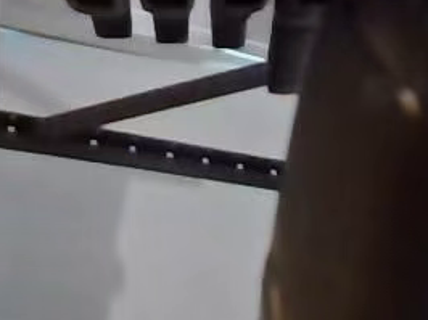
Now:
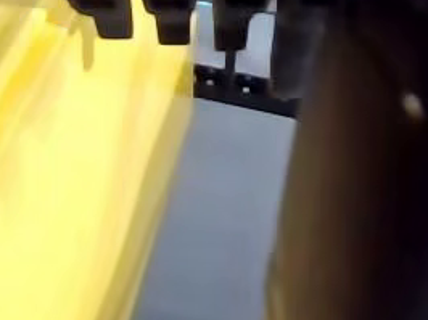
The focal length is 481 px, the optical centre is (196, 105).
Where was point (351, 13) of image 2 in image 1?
on the gripper
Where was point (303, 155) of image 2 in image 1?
on the gripper
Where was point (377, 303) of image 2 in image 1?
on the gripper
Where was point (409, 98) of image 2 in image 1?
on the gripper
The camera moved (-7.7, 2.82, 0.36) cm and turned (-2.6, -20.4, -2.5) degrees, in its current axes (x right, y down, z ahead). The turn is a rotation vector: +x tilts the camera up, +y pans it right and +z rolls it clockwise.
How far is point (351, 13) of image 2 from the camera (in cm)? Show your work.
Same point in image 1: it moves with the camera, so can't triangulate
Depth by eye ≈ 5.4 cm
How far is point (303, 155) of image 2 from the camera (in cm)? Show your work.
Same point in image 1: it moves with the camera, so can't triangulate
Depth by eye ≈ 6.2 cm
